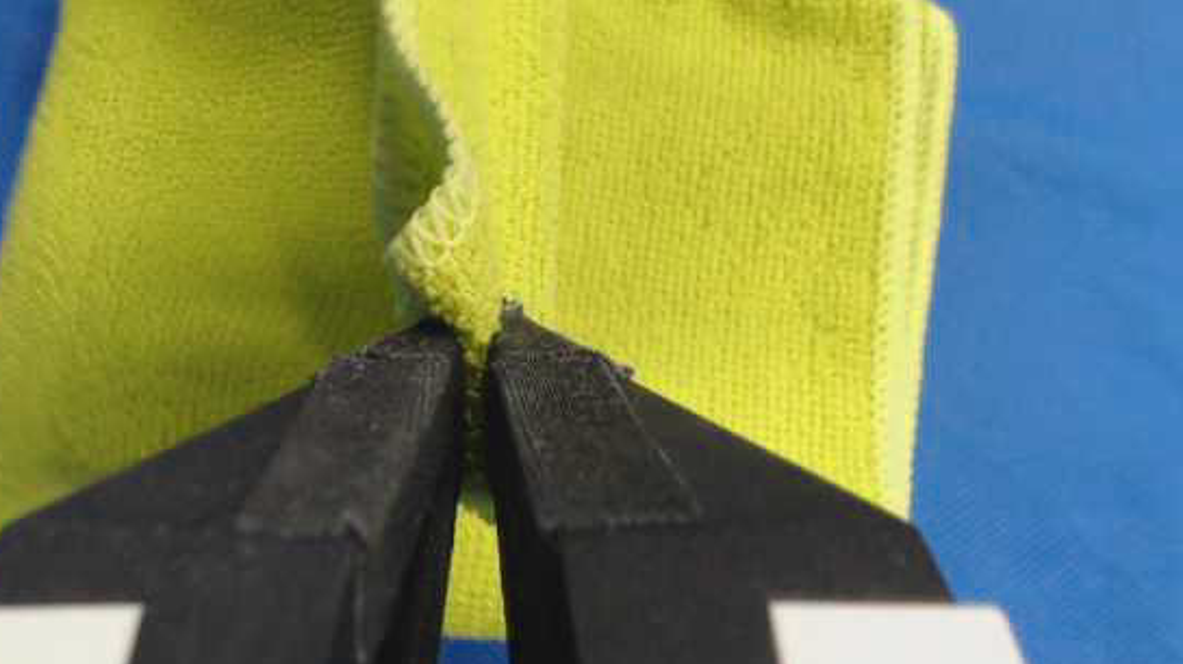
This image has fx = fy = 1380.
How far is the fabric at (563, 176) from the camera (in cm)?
19.5
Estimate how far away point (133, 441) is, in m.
0.18
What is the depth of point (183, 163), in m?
0.19
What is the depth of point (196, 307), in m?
0.18
